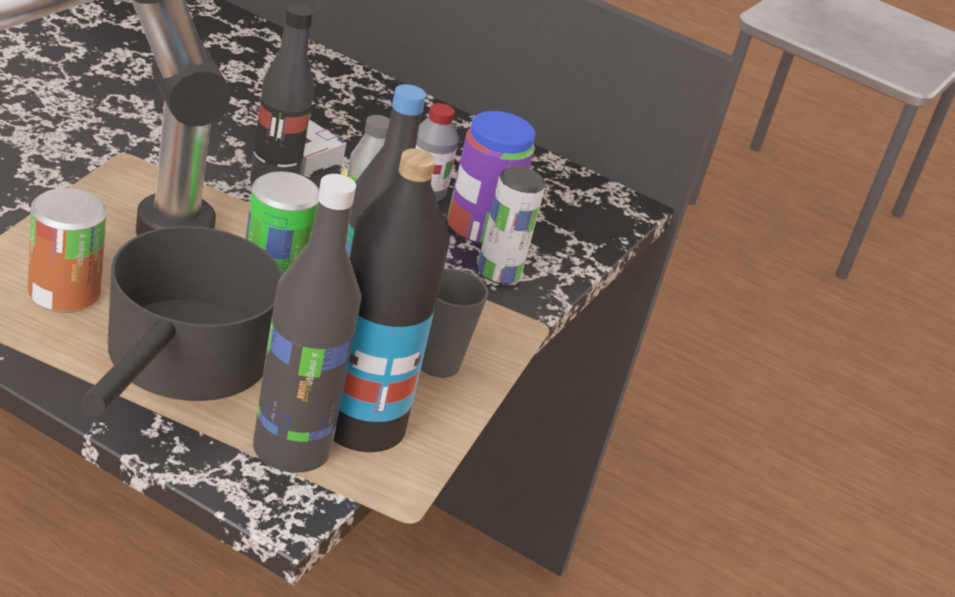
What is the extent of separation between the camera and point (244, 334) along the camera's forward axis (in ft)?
4.798

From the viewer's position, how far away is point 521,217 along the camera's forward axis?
5.610ft

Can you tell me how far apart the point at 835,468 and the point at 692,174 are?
991 mm

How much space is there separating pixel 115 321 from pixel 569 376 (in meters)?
0.877

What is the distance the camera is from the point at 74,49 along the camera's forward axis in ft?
6.605

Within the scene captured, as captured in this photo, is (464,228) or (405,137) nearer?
(405,137)

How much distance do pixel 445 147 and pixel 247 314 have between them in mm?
374

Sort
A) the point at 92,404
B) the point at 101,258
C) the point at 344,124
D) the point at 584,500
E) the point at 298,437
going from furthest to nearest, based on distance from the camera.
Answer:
the point at 584,500, the point at 344,124, the point at 101,258, the point at 298,437, the point at 92,404

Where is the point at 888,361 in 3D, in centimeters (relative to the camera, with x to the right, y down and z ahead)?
(83.5, 12.8, 307.2)

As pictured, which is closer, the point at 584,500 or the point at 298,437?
the point at 298,437

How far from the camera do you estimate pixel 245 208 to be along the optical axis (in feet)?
5.858

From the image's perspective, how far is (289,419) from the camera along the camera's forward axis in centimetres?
139.6

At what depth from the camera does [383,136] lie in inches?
66.27

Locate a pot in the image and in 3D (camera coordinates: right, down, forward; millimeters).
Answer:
(188,293), at (-308, -5, 1607)

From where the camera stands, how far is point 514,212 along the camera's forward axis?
5.596 feet

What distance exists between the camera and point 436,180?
186.8cm

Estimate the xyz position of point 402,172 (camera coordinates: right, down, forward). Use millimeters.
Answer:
(-66, -111, 1337)

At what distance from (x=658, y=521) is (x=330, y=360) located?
1287mm
